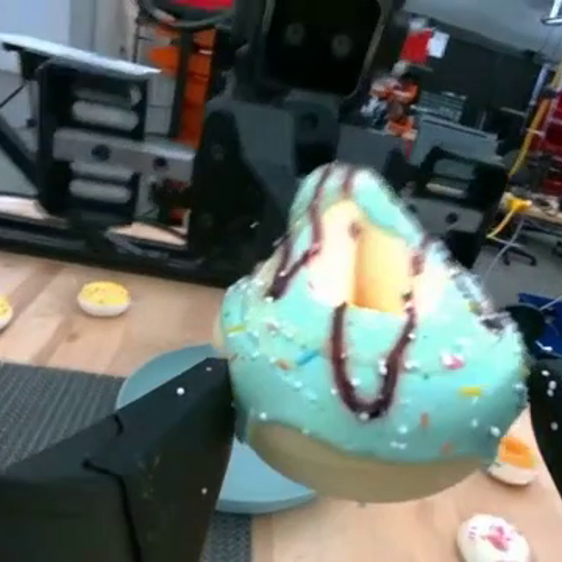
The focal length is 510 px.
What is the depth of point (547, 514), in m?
0.39
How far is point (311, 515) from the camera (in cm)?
33.3
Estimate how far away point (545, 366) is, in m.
0.10
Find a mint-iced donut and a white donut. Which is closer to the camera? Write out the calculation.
Mint-iced donut: at (373, 350), depth ~ 8.9 cm
White donut: at (492, 540), depth ~ 33.3 cm
Comparison: 8.9 < 33.3
Closer: mint-iced donut
